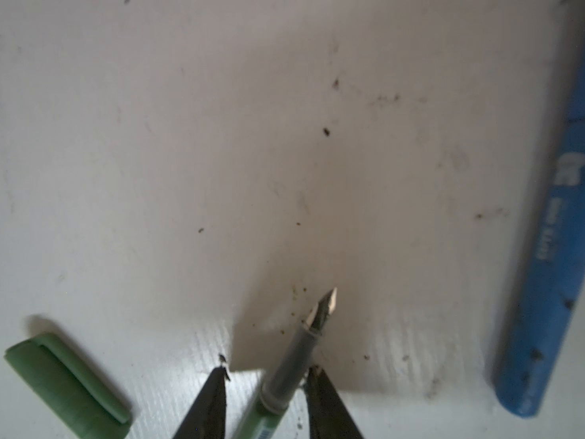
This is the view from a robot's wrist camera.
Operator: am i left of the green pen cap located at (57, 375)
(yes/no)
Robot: no
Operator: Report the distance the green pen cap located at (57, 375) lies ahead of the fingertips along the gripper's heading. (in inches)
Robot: about 0.4 inches
